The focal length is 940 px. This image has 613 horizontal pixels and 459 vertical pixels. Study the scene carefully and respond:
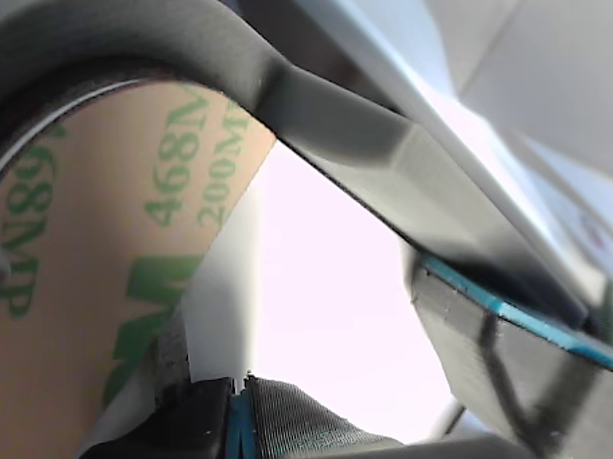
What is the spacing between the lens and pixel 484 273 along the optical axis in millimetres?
144

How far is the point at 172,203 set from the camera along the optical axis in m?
0.106

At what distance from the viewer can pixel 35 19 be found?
9.0 cm

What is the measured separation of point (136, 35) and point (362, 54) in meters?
0.200

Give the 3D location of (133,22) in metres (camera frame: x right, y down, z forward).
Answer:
(-0.019, -0.023, 0.100)

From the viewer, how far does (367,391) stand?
0.162 meters

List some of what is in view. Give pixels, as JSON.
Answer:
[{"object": "protective film", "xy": [84, 317]}]

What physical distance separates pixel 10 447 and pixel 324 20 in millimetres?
200

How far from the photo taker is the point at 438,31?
306 mm

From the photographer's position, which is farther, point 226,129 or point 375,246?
point 375,246

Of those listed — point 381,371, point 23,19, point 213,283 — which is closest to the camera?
point 23,19

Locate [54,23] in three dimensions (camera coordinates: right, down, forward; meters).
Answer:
(-0.027, -0.022, 0.092)

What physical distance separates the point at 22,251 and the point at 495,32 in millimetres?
267

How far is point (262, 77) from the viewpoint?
118mm

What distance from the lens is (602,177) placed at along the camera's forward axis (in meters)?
0.300

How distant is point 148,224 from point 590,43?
250mm

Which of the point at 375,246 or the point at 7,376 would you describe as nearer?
the point at 7,376

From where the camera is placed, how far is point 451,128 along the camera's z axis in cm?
33.6
